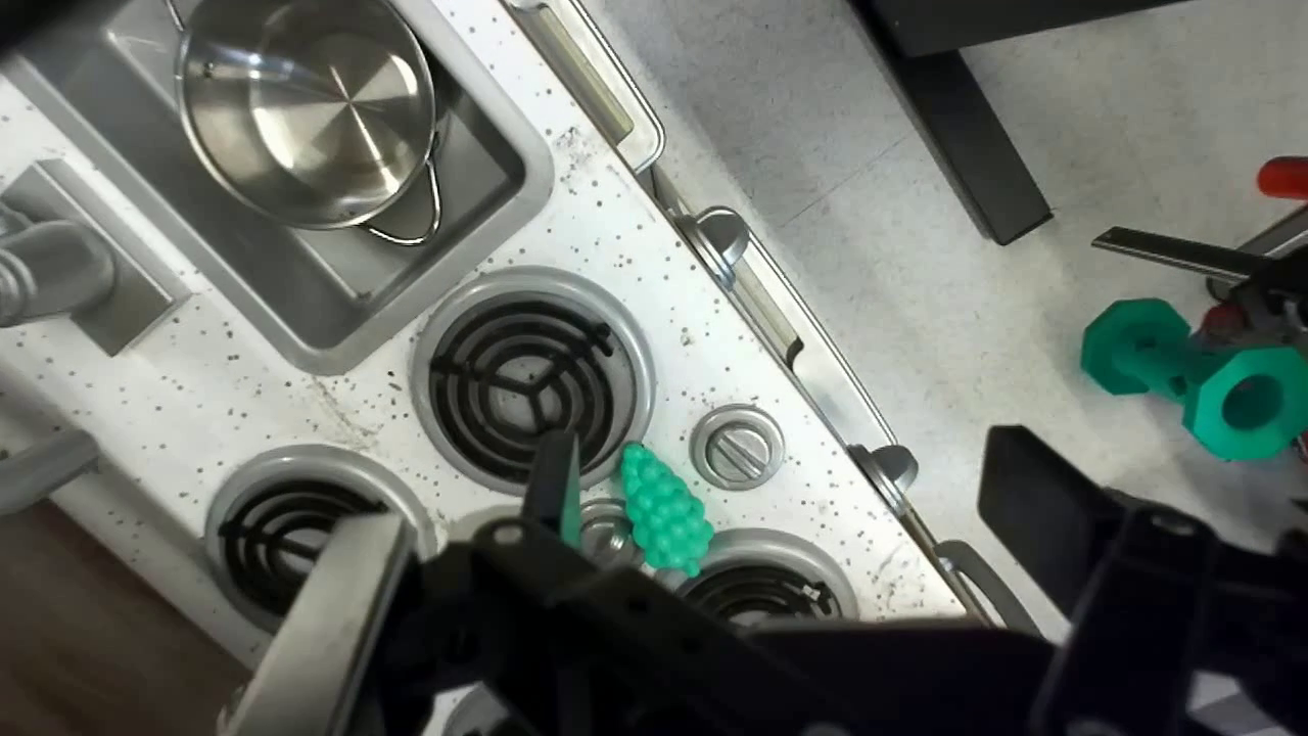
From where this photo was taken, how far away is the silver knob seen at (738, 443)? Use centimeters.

Roughly 41.6 cm.

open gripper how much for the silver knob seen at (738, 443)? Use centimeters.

Something like 5.2 cm.

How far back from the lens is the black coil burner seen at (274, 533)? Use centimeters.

It's about 42.5 cm away.

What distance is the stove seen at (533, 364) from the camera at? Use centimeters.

40.3 cm, roughly.

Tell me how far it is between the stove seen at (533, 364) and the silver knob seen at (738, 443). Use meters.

They're about 0.120 m apart.

